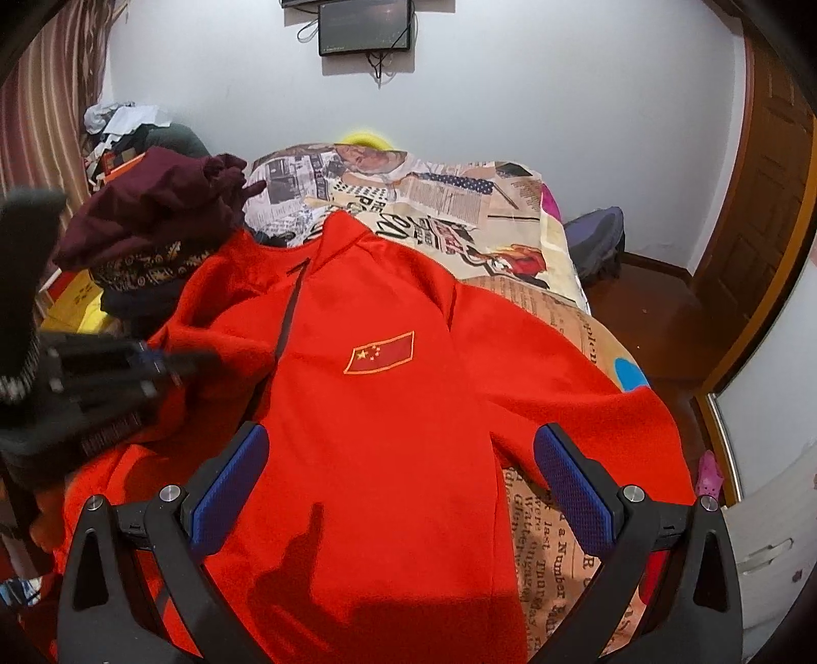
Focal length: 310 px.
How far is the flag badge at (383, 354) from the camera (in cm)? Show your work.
True size ≈ 5.6 cm
Edge pixels: (347, 365), (414, 346)
Size in pixels = √((414 − 347)² + (365 − 346)²) = 70 px
Distance from the camera = focal length × true size / size in pixels = 310 × 5.6 / 70 = 24.8 cm
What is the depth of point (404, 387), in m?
0.208
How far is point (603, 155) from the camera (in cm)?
105.1
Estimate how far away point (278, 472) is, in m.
0.176
